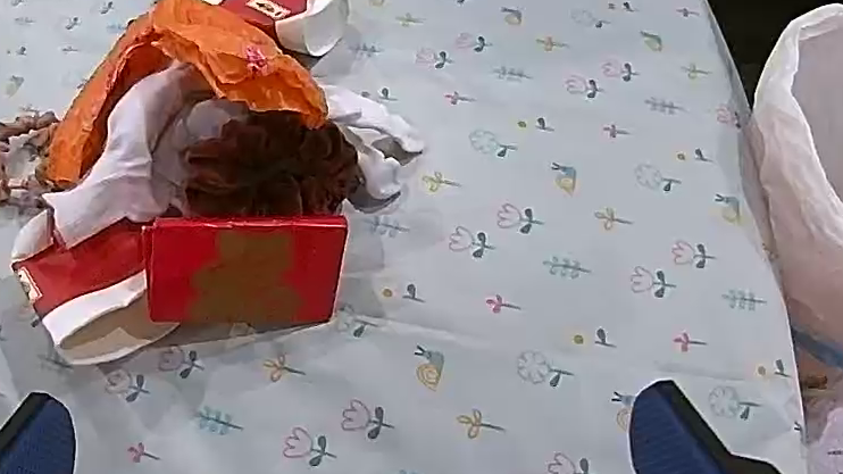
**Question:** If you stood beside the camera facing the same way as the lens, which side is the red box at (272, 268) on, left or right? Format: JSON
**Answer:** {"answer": "left"}

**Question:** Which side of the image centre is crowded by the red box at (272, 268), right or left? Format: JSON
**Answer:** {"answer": "left"}

